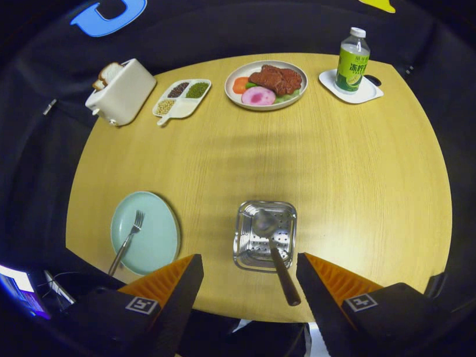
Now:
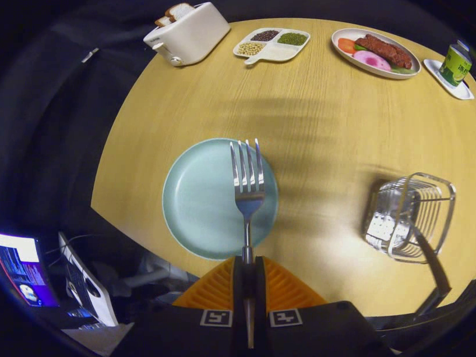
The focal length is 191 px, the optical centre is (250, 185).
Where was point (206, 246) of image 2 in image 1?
[146, 268]
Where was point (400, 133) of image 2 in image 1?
[277, 163]
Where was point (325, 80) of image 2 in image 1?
[216, 129]
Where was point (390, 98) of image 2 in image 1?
[271, 133]
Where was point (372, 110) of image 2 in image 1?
[251, 149]
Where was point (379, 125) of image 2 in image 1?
[256, 161]
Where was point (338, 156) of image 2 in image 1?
[221, 194]
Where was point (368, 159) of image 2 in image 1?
[246, 193]
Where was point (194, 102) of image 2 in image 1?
[127, 160]
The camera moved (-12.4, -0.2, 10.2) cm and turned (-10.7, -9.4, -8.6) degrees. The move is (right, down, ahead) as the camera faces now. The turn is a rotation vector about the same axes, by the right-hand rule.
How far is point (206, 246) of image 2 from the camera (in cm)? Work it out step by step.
In image 1: (146, 268)
Lens distortion: too large to triangulate
Estimated depth ≈ 30.1 cm
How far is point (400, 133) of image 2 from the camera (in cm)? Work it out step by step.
In image 1: (277, 163)
Lens distortion: too large to triangulate
Estimated depth ≈ 22.9 cm
